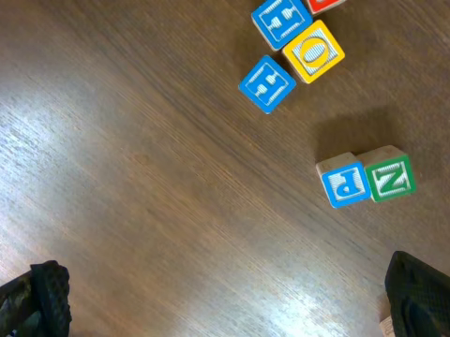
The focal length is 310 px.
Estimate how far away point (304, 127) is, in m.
0.249
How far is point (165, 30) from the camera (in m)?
0.245
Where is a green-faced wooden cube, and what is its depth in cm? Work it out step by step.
Position in the image: (384, 162)
Endpoints: (379, 148), (396, 196)
Apparent size = sqrt((396 - 379)^2 + (196 - 148)^2) = 51 px
Real size: about 3.9 cm
Depth = focal length * real size / apparent size = 310 * 3.9 / 51 = 23.7 cm
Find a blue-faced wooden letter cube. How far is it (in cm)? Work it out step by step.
Position in the image: (268, 83)
Endpoints: (252, 100), (282, 68)
Apparent size = sqrt((282 - 252)^2 + (100 - 68)^2) = 44 px
Real size: about 3.0 cm
Depth = focal length * real size / apparent size = 310 * 3.0 / 44 = 21.1 cm
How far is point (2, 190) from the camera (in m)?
0.320
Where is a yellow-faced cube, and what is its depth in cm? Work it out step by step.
Position in the image: (314, 51)
Endpoints: (300, 34), (326, 70)
Apparent size = sqrt((326 - 300)^2 + (70 - 34)^2) = 44 px
Real size: about 3.0 cm
Depth = focal length * real size / apparent size = 310 * 3.0 / 44 = 21.1 cm
